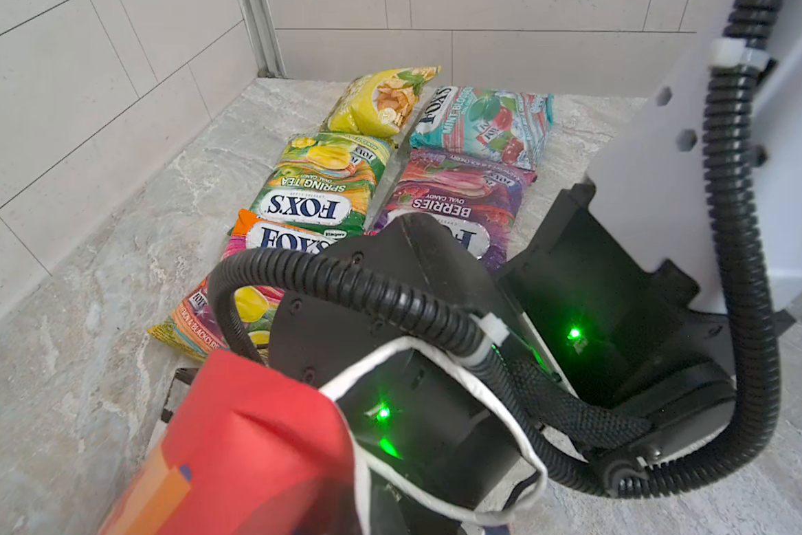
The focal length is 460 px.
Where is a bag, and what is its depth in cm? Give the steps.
Position in the image: (495, 126)
Opposite edges: (424, 109), (547, 134)
Size in the image = √((547 - 424)² + (134 - 109)²) = 126 px
True size ≈ 14.1 cm
Distance from the camera = focal length · true size / size in the image = 460 · 14.1 / 126 = 51.5 cm
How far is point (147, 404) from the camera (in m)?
0.366
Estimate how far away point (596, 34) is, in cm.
60.4
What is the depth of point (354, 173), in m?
0.495
